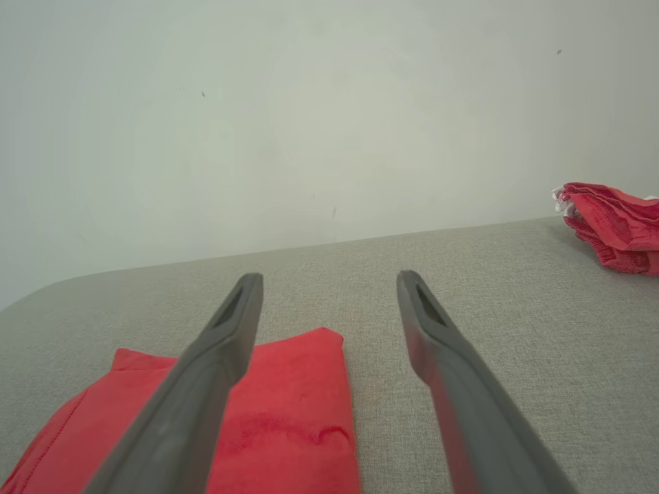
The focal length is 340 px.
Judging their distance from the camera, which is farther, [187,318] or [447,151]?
[447,151]

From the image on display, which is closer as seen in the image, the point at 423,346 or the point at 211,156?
the point at 423,346

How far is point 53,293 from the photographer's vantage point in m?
0.560

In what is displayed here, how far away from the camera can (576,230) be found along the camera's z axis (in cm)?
35.5

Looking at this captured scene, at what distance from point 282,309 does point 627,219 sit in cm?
32.6

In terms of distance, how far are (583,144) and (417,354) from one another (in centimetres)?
62.8

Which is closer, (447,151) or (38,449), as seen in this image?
(38,449)

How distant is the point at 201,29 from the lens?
1.871 feet

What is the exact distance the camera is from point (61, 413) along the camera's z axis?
242 millimetres

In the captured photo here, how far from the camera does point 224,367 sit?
0.260 ft

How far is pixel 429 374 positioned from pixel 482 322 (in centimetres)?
21.5

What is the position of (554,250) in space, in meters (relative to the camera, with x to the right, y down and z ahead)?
(0.243, 0.003, 0.352)

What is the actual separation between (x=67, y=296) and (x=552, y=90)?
812 mm

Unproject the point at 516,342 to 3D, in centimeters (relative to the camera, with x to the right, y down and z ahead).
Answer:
(14.0, 7.1, 24.0)

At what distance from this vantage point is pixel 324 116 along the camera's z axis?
0.590 m

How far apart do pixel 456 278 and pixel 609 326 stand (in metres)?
0.130

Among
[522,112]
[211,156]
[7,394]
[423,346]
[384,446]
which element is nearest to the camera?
[423,346]

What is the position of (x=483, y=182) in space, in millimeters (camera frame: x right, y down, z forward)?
(270, -113, 586)

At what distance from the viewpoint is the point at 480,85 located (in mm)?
533

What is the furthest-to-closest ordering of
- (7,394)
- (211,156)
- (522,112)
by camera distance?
(211,156), (522,112), (7,394)

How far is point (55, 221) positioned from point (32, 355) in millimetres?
536

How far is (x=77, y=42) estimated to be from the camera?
24.06 inches

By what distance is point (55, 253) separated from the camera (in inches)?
32.17
